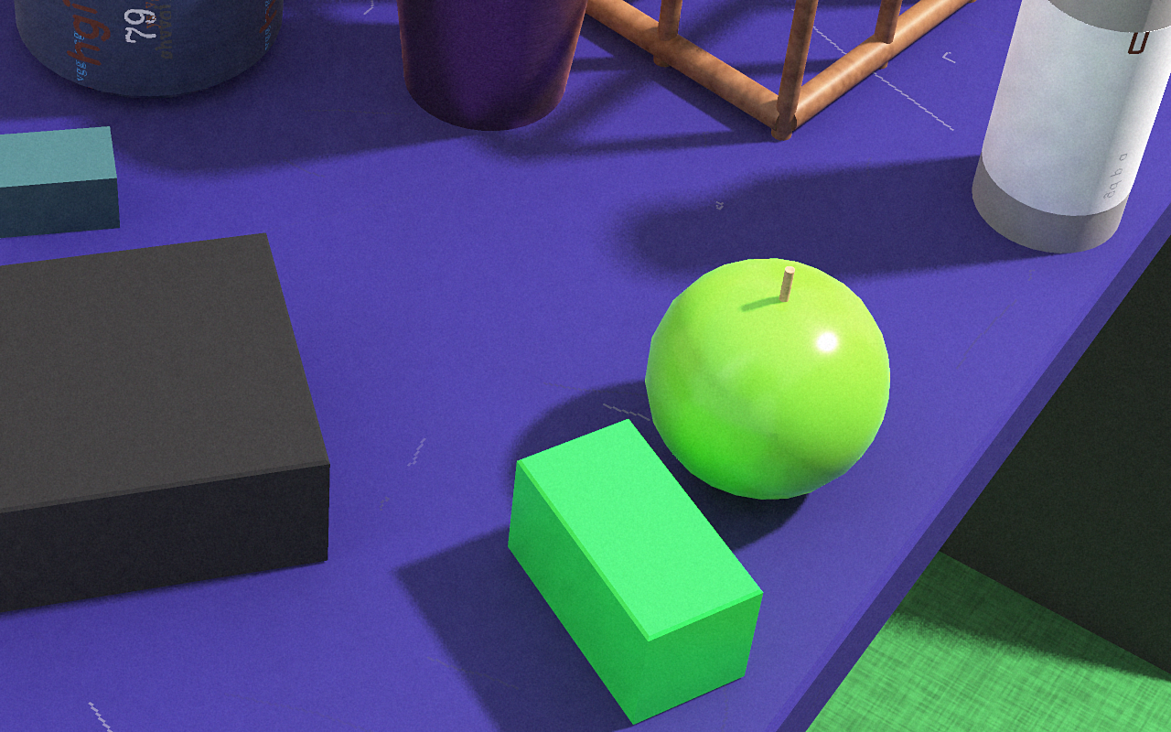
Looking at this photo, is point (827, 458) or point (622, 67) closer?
point (827, 458)

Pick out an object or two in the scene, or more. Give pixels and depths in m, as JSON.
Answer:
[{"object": "block", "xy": [632, 570], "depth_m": 0.581}]

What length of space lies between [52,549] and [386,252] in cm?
15.1

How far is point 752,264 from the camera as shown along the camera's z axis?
62.8 centimetres

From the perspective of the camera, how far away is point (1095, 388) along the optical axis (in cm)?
167.2

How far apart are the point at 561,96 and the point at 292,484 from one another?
0.199 meters

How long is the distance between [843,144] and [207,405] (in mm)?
237

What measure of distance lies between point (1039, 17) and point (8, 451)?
0.298 meters

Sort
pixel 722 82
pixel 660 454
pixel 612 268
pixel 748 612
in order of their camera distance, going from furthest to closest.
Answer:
pixel 722 82 → pixel 612 268 → pixel 660 454 → pixel 748 612

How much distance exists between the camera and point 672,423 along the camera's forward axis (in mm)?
621

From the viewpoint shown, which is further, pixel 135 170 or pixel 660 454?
pixel 135 170

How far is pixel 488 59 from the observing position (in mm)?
712

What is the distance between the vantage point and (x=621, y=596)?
575 millimetres

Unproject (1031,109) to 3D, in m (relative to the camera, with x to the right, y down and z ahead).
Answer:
(0.125, -0.072, 0.692)

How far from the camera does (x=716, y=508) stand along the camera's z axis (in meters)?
0.642

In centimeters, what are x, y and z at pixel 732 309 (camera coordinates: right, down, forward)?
(3.6, -1.4, 61.3)

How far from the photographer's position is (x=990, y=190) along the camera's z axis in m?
0.721

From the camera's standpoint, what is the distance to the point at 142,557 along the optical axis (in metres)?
0.597
